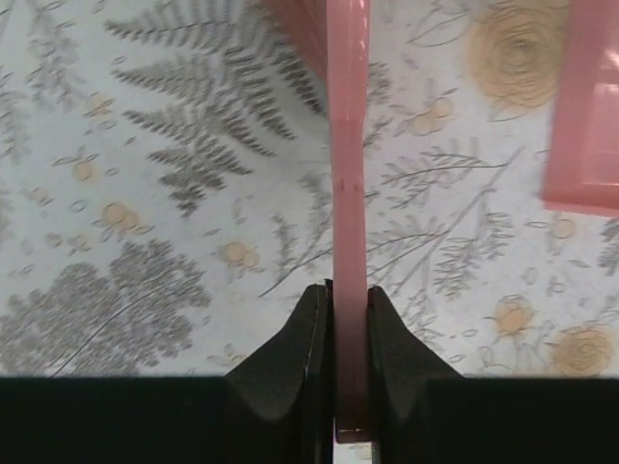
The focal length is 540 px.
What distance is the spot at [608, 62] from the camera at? 8.0 in
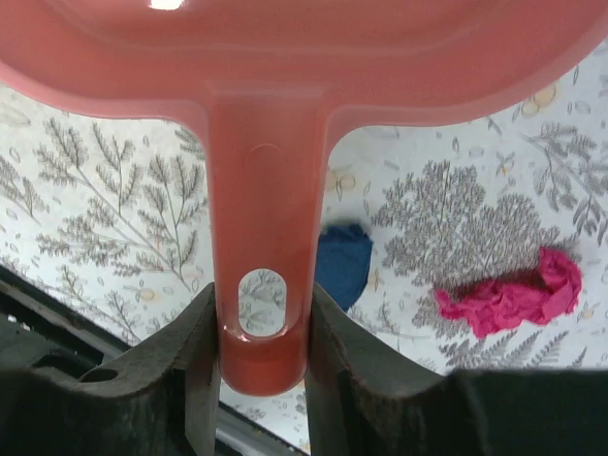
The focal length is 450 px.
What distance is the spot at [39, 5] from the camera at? 3.7 in
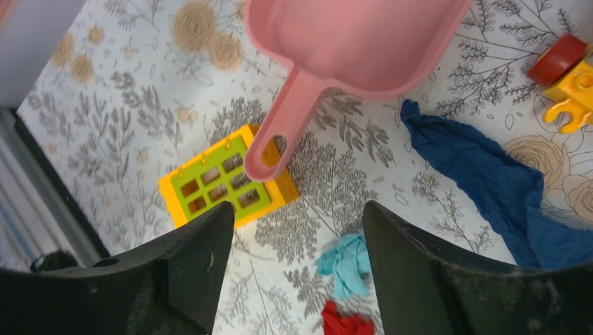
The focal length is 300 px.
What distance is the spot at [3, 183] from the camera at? 14.2 in
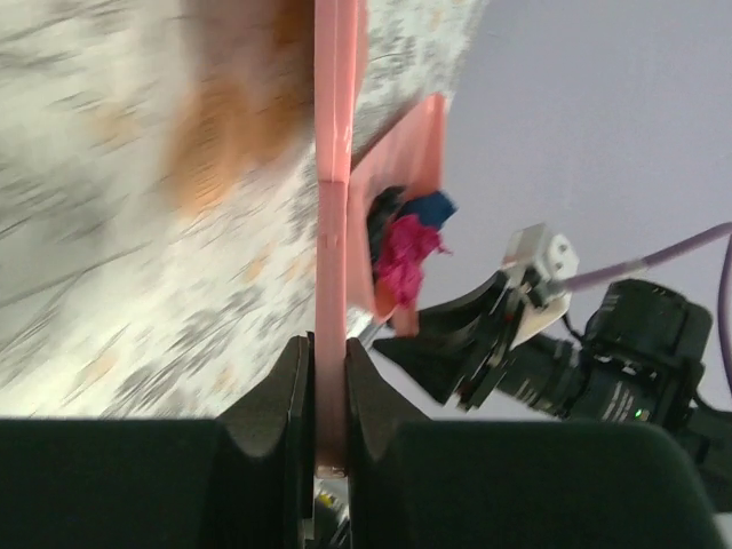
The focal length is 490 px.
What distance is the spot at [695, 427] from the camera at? 13.6 in
